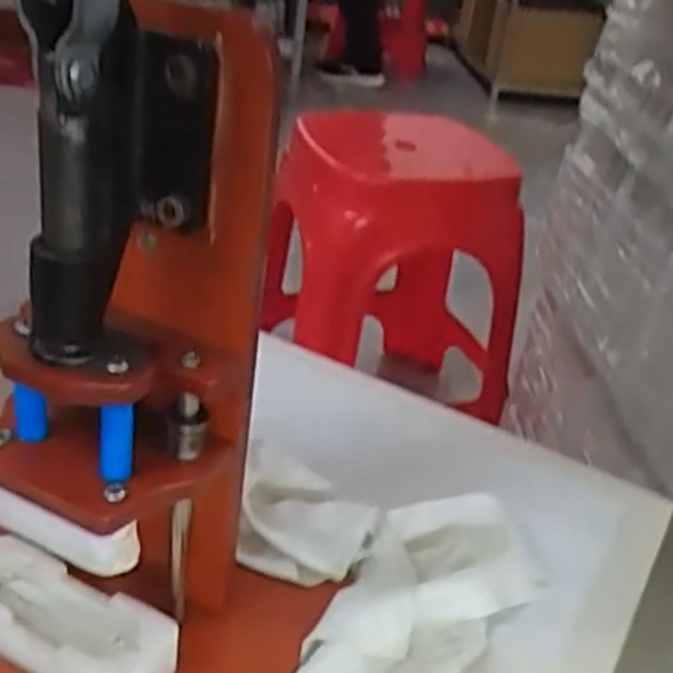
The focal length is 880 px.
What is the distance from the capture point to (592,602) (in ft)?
1.33

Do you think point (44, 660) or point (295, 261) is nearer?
point (44, 660)

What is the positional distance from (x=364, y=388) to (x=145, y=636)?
0.839 ft

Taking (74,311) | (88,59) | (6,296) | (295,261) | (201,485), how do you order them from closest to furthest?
(88,59) → (74,311) → (201,485) → (295,261) → (6,296)

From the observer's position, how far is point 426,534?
0.42 metres

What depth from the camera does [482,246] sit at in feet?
3.88

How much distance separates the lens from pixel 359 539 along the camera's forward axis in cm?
40.4

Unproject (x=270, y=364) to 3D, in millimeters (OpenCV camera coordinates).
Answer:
(-42, 18, 557)

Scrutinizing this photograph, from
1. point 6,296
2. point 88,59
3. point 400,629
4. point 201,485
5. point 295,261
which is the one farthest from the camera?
point 6,296

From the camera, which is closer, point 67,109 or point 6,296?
point 67,109

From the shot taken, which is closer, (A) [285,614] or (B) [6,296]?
(A) [285,614]

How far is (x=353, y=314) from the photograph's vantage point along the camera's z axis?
126.1cm

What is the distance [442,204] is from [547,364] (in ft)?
0.85

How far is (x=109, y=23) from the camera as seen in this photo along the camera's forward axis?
223 mm

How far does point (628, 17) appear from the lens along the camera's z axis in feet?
2.46

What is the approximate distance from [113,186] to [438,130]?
1.10 meters

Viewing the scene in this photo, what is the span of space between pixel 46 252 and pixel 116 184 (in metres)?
0.03

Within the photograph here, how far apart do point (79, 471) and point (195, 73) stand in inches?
5.34

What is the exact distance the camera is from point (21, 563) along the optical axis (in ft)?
1.14

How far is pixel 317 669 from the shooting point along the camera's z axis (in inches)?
13.59

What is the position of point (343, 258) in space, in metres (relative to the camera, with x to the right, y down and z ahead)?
(0.009, -0.103, 1.178)

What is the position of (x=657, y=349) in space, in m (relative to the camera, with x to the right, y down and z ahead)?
(0.237, 0.010, 0.656)

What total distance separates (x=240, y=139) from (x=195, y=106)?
0.075ft
